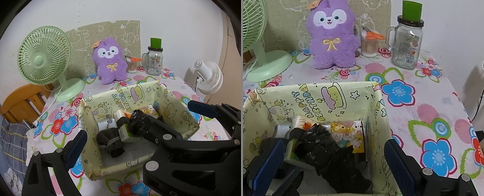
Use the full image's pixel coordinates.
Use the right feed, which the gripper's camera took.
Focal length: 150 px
As for the cartoon-printed pack near 349,133 and pixel 249,173, the farther away is the cartoon-printed pack near 349,133.
As for pixel 429,100 and pixel 455,146, the farther away is pixel 429,100.
As for pixel 305,104 and pixel 268,81, the farther away is pixel 268,81.
The distance between the lens and pixel 455,139 is 25.0 centimetres.
In the real scene, pixel 249,173 and the cartoon-printed pack near 349,133 are separated by 16.8 centimetres, point to point.
In camera coordinates, pixel 368,104 has a depth of 22.2 centimetres.
